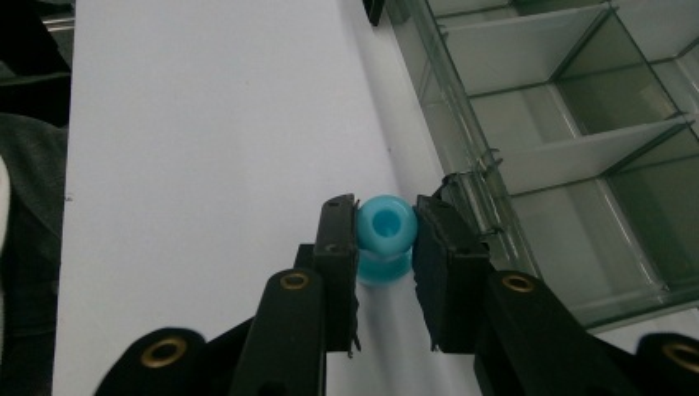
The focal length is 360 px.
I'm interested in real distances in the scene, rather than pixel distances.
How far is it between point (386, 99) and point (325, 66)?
0.108ft

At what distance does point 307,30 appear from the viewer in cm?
17.3

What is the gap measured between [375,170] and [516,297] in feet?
0.298

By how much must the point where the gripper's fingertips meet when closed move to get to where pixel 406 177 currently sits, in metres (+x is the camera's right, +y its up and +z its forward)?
(0.015, 0.017, 0.033)

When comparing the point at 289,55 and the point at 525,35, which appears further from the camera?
the point at 289,55

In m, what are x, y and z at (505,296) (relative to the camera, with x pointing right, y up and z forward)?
(0.028, -0.017, 0.062)

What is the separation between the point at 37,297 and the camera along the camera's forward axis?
231 millimetres

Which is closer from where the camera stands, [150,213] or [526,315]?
[526,315]

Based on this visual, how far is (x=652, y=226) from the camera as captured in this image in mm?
126

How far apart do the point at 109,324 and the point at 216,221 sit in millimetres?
50

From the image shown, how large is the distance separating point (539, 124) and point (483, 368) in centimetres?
12.1

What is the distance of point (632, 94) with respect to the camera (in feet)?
0.404

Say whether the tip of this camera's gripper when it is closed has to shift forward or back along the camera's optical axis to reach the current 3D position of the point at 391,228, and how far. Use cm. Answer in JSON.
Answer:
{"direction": "back", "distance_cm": 2.5}

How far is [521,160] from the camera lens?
0.108 m

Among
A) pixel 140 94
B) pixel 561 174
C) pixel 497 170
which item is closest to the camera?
pixel 497 170

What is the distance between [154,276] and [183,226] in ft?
0.067

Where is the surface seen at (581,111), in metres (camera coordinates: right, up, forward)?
(0.097, 0.036, 0.148)

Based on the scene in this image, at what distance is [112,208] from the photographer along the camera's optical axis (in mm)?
140

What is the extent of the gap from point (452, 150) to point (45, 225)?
265 mm

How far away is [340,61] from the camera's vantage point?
0.166m

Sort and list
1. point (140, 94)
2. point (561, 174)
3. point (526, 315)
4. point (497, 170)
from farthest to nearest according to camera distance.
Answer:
point (140, 94), point (561, 174), point (497, 170), point (526, 315)

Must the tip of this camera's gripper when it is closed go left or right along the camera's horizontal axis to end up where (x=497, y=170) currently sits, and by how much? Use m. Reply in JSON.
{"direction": "right", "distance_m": 0.033}

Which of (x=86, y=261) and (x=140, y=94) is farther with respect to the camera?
(x=140, y=94)

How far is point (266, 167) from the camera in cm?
14.7

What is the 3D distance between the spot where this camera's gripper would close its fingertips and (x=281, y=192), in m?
0.048

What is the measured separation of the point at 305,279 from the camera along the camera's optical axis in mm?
69

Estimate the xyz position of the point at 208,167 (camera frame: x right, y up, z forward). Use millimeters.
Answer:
(-57, 13, 147)
